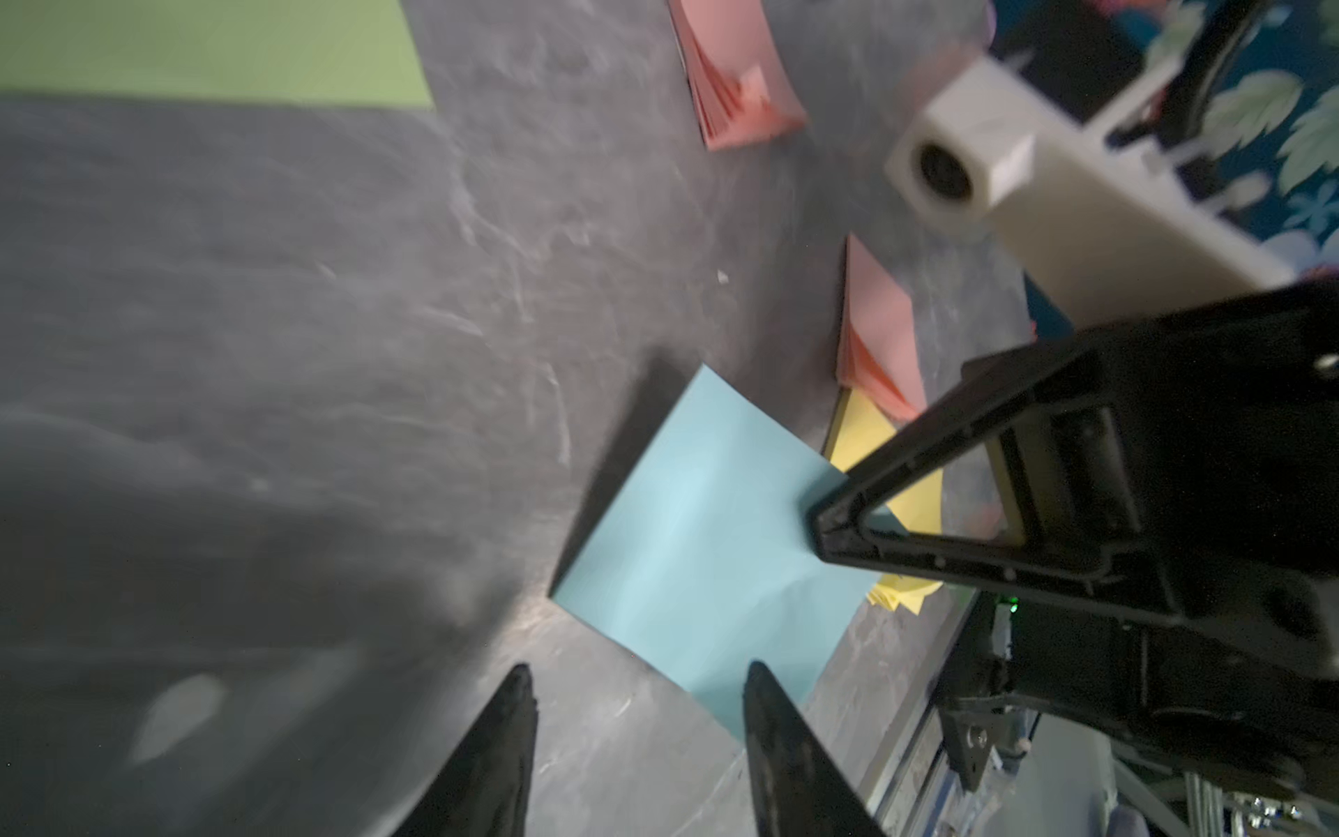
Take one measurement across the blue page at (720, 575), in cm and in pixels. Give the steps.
True size ~ 7.4 cm
Edges: (653, 666), (813, 451)
Apparent size = sqrt((813 - 653)**2 + (666 - 451)**2) = 268 px
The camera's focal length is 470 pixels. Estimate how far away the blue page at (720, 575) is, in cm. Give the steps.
Depth = focal length * true size / apparent size = 470 * 7.4 / 268 = 13.0 cm
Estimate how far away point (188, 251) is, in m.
0.083
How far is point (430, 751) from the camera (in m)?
0.103
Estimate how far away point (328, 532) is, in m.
0.094
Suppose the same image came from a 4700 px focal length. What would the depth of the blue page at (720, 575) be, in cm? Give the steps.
Depth = focal length * true size / apparent size = 4700 * 7.4 / 268 = 129.8 cm
